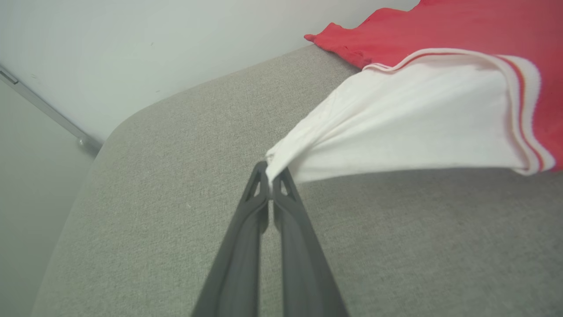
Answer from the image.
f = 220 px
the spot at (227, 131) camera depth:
26.6 cm
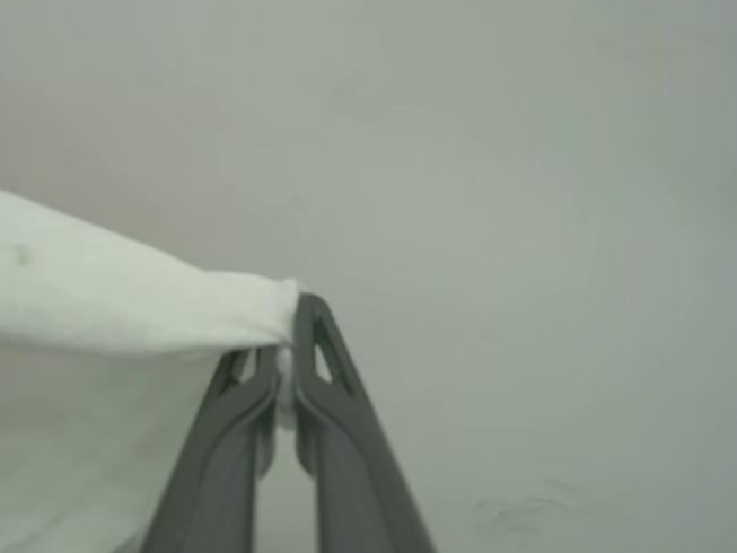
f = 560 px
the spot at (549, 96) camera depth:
44.0 cm
